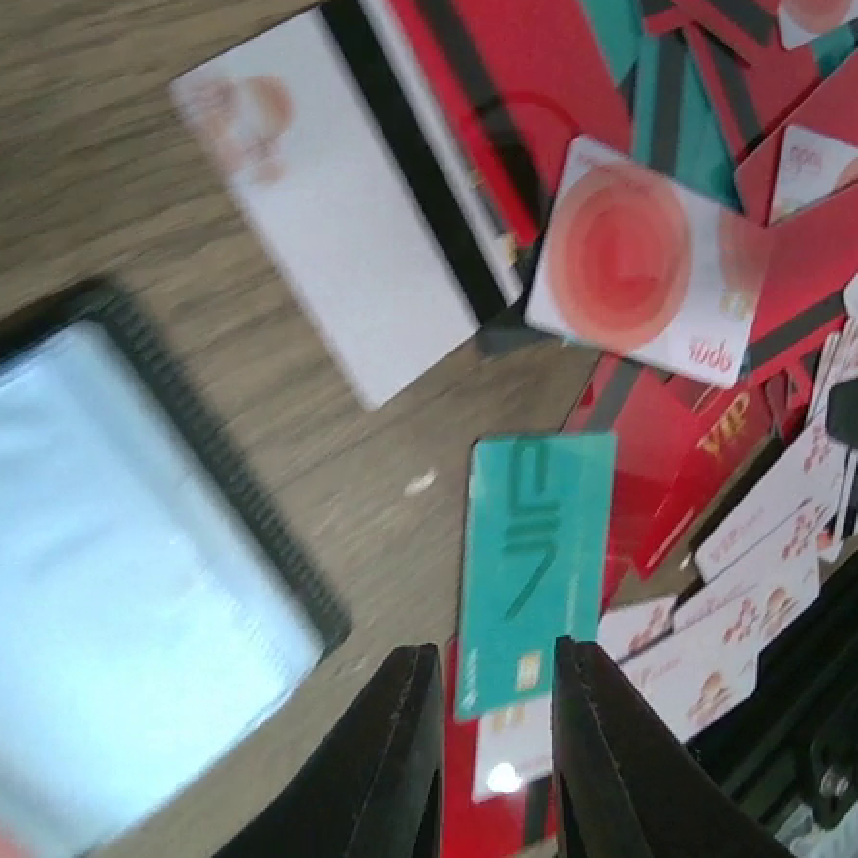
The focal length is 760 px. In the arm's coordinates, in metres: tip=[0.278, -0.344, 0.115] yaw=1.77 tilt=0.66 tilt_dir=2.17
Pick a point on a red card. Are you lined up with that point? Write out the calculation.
Red card: pixel (492, 18)
Spot straight below the gripper: (251, 499)
Error right in the picture ≈ 0.070 m
Error up in the picture ≈ 0.113 m
Picture right, in the arm's axes = (cos(yaw), sin(yaw)) = (cos(1.77), sin(1.77)) = (-0.198, 0.980)
Picture up, in the arm's axes = (-sin(yaw), cos(yaw)) = (-0.980, -0.198)
Move = error right × picture right + error up × picture up = 0.070 × (-0.198, 0.980) + 0.113 × (-0.980, -0.198) = (-0.125, 0.046) m
Goal = tip + move = (0.278, -0.344) + (-0.125, 0.046) = (0.153, -0.298) m
Distance to move = √((-0.125)² + 0.046²) = 0.133 m
Lined up (within 0.02 m)? 0.133 ≥ 0.02, so no
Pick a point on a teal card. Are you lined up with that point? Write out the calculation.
Teal card: pixel (539, 487)
Spot straight below the gripper: (251, 499)
Error right in the picture ≈ 0.087 m
Error up in the picture ≈ -0.013 m
Picture right, in the arm's axes = (cos(yaw), sin(yaw)) = (cos(1.77), sin(1.77)) = (-0.198, 0.980)
Picture up, in the arm's axes = (-sin(yaw), cos(yaw)) = (-0.980, -0.198)
Move = error right × picture right + error up × picture up = 0.087 × (-0.198, 0.980) + (-0.013) × (-0.980, -0.198) = (-0.004, 0.088) m
Goal = tip + move = (0.278, -0.344) + (-0.004, 0.088) = (0.274, -0.256) m
Distance to move = √((-0.004)² + 0.088²) = 0.088 m
Lined up (within 0.02 m)? 0.088 ≥ 0.02, so no
